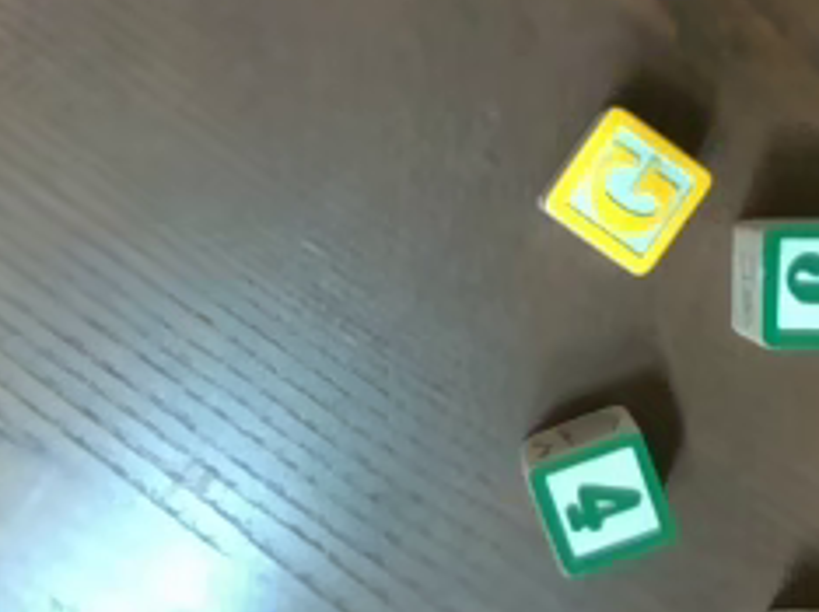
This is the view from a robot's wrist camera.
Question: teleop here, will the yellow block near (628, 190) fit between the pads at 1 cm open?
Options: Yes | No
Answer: No

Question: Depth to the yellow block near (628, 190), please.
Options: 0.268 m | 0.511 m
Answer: 0.268 m

